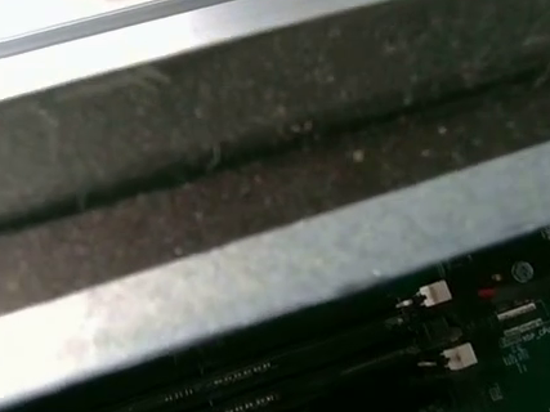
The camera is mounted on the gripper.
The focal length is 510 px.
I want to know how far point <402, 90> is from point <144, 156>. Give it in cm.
Approximately 1.7cm.

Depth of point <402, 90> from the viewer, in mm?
The camera is 34mm from point <402, 90>.

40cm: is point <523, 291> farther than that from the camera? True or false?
False.

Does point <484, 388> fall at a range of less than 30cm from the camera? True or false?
True.

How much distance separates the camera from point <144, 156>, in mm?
Estimated at 32mm.

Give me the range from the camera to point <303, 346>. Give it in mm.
I'd say 173mm.

